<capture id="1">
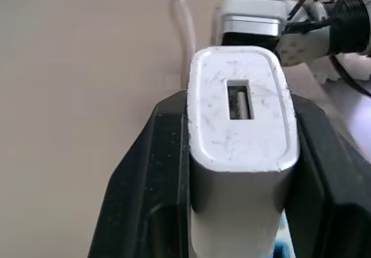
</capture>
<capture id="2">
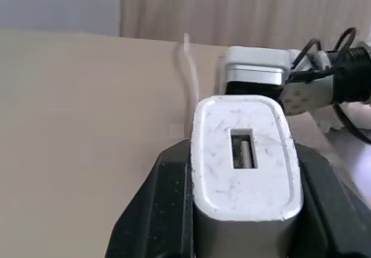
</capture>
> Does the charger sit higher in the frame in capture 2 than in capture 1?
no
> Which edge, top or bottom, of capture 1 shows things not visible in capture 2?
bottom
